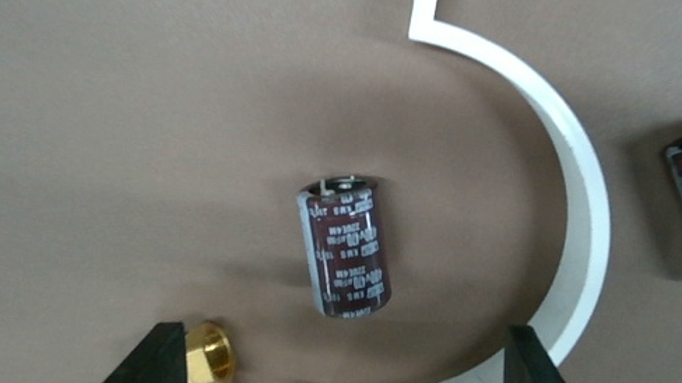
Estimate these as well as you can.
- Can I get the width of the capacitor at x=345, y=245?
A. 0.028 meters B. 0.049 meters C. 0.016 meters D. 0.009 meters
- A.
